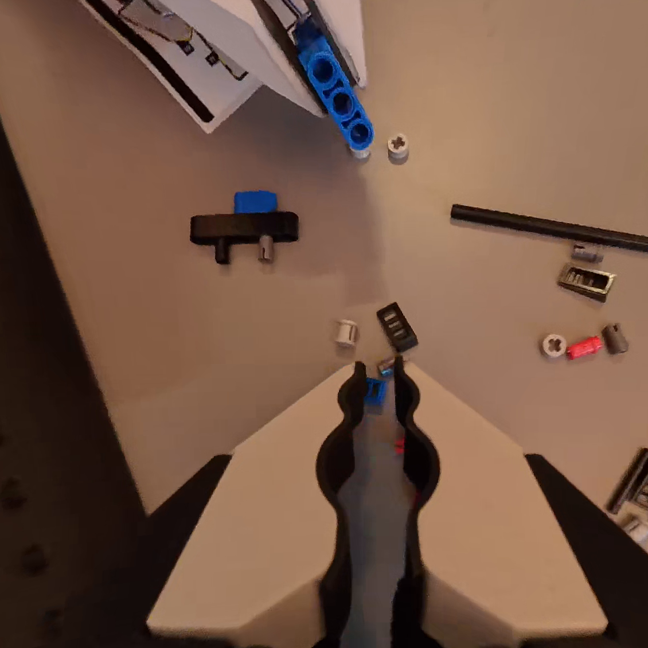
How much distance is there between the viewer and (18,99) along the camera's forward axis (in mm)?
218

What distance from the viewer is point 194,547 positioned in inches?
2.82

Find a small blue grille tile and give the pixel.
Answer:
(374,389)

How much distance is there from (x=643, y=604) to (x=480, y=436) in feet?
0.142

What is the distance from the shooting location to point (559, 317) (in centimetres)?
15.0

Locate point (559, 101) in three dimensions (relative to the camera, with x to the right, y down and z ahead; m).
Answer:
(0.085, -0.076, 0.171)

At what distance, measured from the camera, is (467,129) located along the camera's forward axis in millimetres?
175

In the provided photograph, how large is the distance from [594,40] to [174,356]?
187 millimetres

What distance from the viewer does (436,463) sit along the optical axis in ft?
0.287

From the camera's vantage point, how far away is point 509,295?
0.512 feet

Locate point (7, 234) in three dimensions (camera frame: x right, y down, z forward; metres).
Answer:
(-0.110, -0.028, 0.190)

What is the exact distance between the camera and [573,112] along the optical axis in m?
0.169

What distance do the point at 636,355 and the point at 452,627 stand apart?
12.1 cm

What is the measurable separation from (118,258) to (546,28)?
0.176 m

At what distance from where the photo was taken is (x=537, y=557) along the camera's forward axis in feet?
0.208
